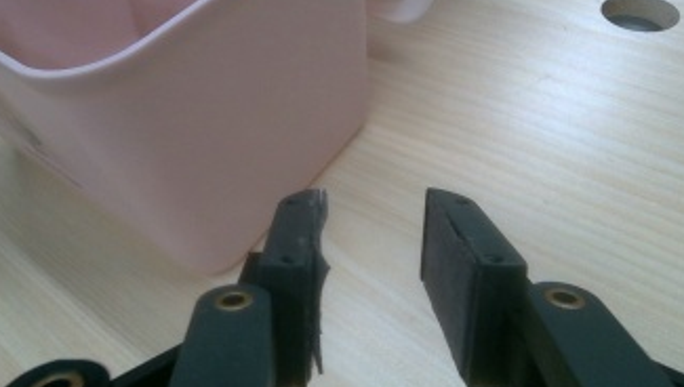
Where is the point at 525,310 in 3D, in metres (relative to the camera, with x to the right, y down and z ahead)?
(0.028, 0.018, 0.070)

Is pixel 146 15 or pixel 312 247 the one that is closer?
pixel 312 247

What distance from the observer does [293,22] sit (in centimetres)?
18.2

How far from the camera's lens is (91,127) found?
0.470ft

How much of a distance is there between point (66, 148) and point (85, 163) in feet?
0.034

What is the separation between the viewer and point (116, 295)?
0.227m

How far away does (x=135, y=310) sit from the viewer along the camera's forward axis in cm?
22.1

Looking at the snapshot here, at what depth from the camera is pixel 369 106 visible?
0.294 metres

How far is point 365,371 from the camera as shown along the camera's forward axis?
194mm

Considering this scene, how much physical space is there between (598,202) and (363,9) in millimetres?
154

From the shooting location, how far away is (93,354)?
209 mm

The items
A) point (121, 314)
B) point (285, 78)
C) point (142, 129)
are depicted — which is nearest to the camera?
point (142, 129)

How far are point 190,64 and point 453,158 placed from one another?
0.162 metres

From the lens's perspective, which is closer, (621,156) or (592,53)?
(621,156)

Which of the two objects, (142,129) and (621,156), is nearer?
(142,129)

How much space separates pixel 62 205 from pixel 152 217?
0.388 feet

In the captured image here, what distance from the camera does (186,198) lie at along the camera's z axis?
0.597 feet

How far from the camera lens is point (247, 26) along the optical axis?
0.530ft

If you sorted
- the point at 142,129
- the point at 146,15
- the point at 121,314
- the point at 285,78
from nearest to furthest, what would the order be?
the point at 142,129 → the point at 285,78 → the point at 121,314 → the point at 146,15

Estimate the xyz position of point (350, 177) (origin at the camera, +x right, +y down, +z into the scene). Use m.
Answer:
(0.005, -0.009, 0.260)

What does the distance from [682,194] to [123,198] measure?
26.6cm

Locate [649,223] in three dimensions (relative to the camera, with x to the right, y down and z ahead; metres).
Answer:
(0.150, 0.015, 0.225)
